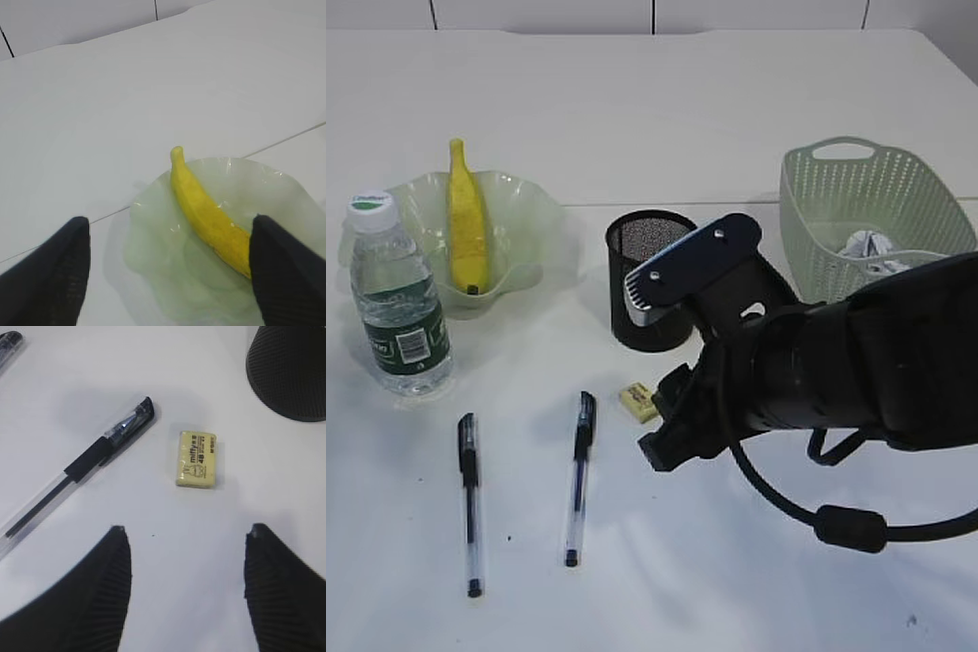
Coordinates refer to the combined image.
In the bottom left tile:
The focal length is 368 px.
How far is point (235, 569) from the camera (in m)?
0.205
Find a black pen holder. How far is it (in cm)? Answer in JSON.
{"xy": [323, 353], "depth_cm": 18.8}
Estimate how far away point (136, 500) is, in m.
0.213
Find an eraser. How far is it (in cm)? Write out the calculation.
Position in the image: (197, 460)
Edges: (195, 487), (199, 432)
Apparent span = √((199 - 195)² + (487 - 432)²) = 55 px
Physical span ≈ 3.4 cm
Distance from the camera = focal length × physical span / apparent span = 368 × 3.4 / 55 = 22.7 cm
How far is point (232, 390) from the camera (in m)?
0.250
